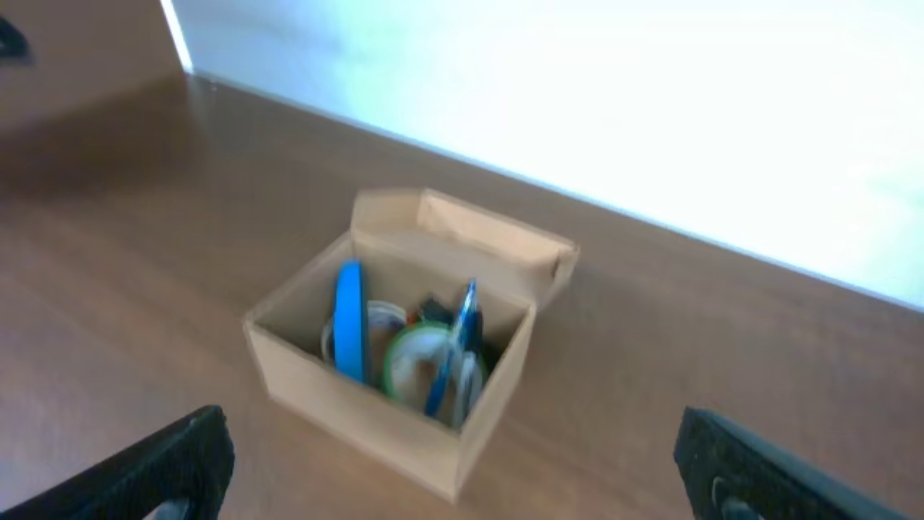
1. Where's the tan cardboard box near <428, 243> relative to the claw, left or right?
Left
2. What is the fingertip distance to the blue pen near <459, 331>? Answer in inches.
11.9 inches
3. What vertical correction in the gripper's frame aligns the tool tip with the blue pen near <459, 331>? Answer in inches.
Down: 5.9 inches
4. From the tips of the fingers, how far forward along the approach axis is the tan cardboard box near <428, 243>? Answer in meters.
0.363 meters
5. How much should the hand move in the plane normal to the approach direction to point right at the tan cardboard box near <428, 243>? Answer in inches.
Left: 1.3 inches, then down: 4.4 inches
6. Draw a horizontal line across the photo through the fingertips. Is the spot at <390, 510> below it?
Yes
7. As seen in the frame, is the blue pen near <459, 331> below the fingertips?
No
